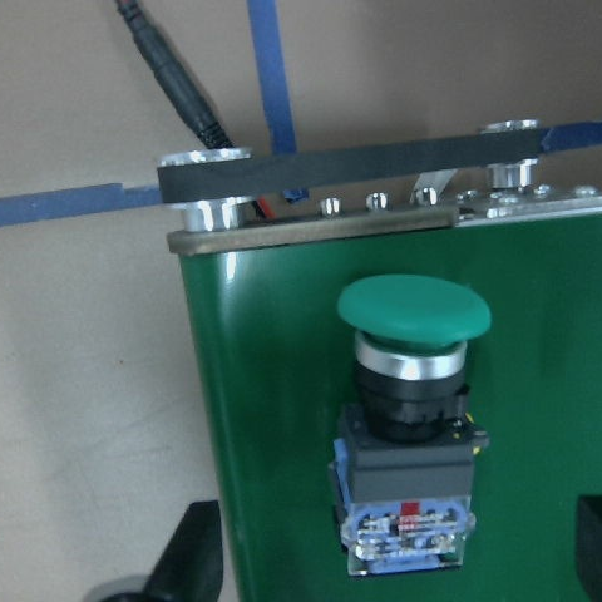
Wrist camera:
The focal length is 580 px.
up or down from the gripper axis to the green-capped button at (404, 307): Up.
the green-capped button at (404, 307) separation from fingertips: 0.06 m.
